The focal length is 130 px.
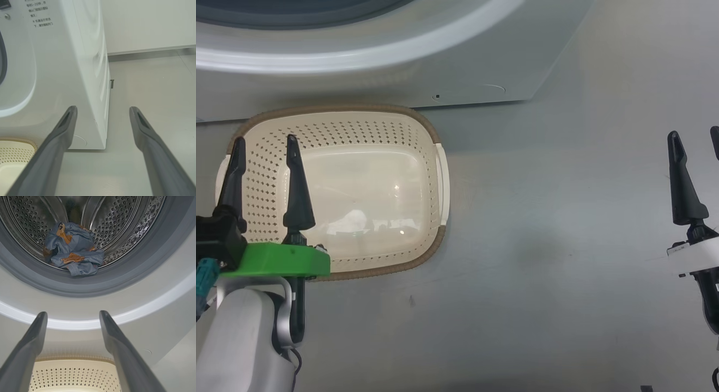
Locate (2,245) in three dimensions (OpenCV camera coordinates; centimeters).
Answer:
(-13.5, -7.0, 16.6)

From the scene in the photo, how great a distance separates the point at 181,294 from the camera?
24.2 centimetres

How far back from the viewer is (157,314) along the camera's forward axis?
0.856 ft

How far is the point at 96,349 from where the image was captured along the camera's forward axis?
288mm

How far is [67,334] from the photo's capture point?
0.256 meters

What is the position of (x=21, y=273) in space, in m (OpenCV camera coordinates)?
(-0.120, -0.033, 0.192)

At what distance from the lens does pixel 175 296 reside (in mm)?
246

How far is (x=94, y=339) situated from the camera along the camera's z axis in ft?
0.894

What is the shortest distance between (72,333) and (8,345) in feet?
0.482

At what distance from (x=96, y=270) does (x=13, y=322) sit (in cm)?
19.5

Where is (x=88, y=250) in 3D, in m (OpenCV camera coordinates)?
(-0.022, -0.105, 0.322)

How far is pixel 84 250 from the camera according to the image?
31.2cm

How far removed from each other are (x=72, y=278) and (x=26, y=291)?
88 mm

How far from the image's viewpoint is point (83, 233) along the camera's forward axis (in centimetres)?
31.1

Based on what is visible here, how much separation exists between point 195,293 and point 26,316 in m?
0.287

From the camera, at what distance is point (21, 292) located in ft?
0.688
